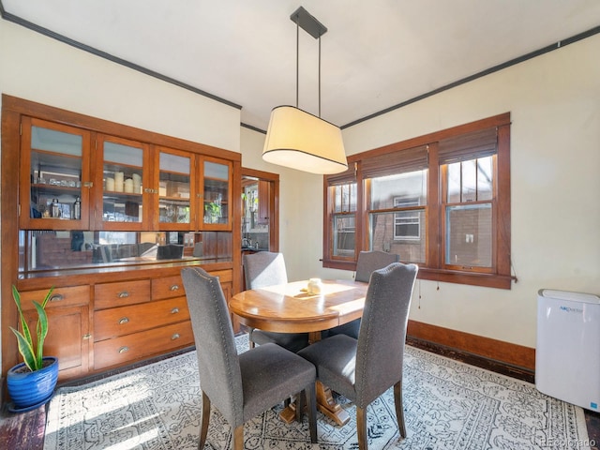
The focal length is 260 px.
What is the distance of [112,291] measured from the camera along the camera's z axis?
2.32 meters

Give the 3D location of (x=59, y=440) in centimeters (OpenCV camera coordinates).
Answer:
(-148, 133, 159)

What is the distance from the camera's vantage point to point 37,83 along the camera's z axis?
2090 millimetres

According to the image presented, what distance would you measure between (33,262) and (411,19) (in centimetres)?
365

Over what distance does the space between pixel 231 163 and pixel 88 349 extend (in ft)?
7.55

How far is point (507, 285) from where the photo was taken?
8.14ft

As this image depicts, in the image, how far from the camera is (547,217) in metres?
2.29

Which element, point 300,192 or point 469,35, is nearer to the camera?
point 469,35

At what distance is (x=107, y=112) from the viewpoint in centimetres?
239

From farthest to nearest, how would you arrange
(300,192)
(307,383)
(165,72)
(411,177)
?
(300,192), (411,177), (165,72), (307,383)

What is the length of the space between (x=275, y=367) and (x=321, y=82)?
2803mm

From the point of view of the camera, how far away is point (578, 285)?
2.14m

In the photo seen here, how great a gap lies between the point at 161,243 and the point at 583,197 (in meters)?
4.01

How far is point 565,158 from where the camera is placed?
7.29 ft

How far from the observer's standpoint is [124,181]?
2.49 metres

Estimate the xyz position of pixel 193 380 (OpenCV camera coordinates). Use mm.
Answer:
(-927, 1352, 2246)

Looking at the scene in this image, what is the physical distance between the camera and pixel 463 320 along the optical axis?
2.77 meters

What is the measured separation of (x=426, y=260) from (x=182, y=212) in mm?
2888

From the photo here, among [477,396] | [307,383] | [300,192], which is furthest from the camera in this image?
[300,192]

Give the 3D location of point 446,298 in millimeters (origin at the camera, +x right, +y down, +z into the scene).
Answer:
(1653, 829, 2904)

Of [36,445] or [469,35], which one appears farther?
[469,35]

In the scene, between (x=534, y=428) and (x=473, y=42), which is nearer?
(x=534, y=428)

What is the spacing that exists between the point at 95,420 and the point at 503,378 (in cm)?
322
